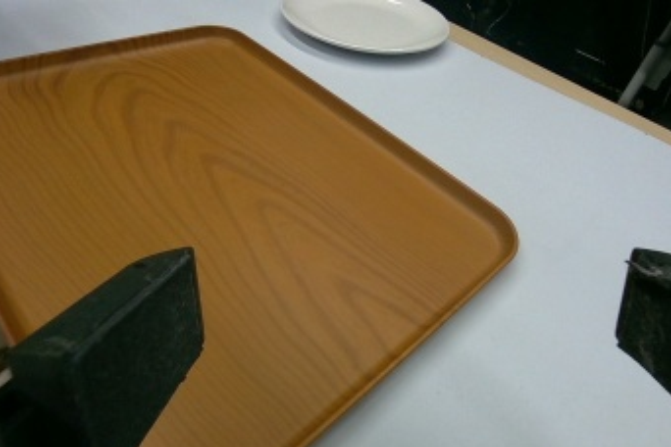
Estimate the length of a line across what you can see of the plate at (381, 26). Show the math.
True span ≈ 17.7 cm
Edges: (299, 27), (448, 27)
Span in the image = 448 - 299 = 149 px
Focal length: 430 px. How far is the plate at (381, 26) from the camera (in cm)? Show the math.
Depth = focal length × true span / span in the image = 430 × 17.7 / 149 = 51.1 cm
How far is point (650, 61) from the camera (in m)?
1.40
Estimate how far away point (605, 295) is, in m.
0.27
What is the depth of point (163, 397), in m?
0.08
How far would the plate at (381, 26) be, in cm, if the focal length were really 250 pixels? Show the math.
Depth = focal length × true span / span in the image = 250 × 17.7 / 149 = 29.7 cm
